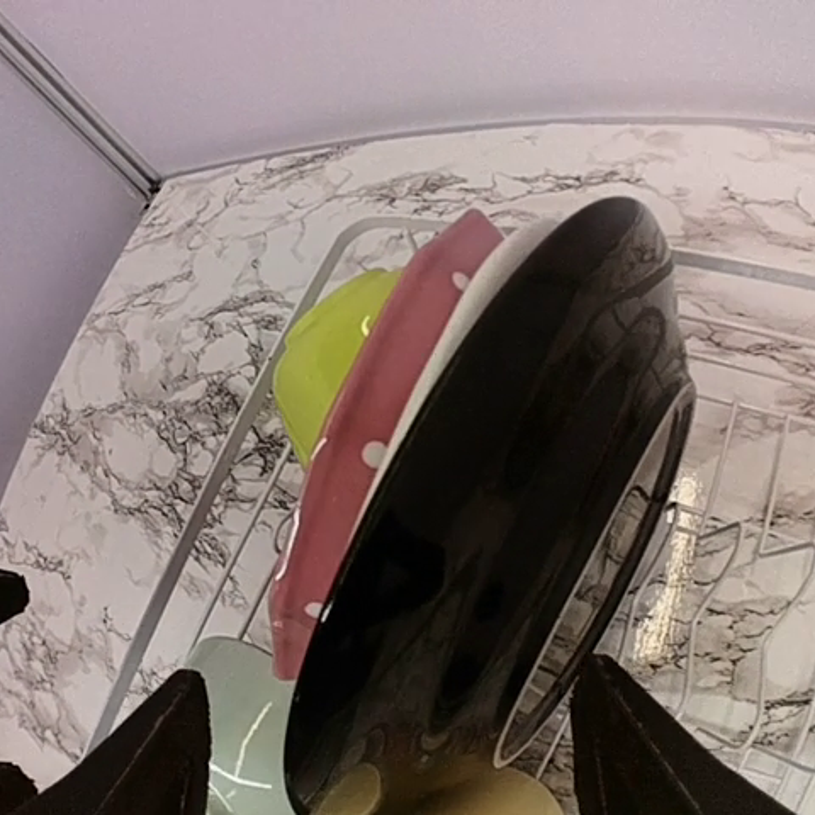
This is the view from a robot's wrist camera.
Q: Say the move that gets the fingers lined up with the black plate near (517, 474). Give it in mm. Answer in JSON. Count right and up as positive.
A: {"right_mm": 24, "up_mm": 29}
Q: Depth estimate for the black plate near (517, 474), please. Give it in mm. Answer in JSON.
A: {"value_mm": 106}
